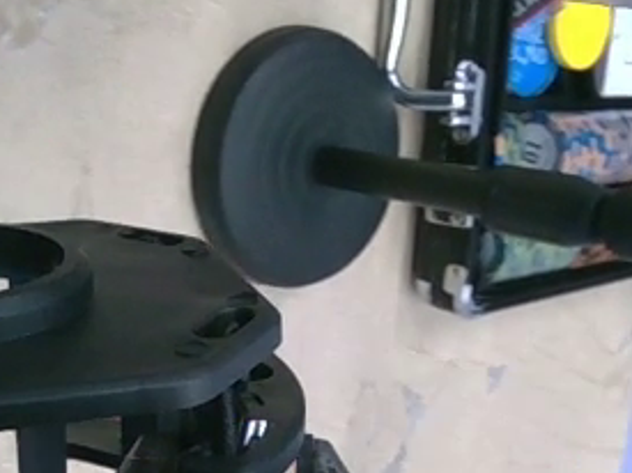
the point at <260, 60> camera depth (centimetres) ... 40.1
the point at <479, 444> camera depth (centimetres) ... 58.2
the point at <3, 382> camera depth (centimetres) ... 10.7
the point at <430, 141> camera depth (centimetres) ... 48.7
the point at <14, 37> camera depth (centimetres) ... 33.9
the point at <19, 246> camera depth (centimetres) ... 14.5
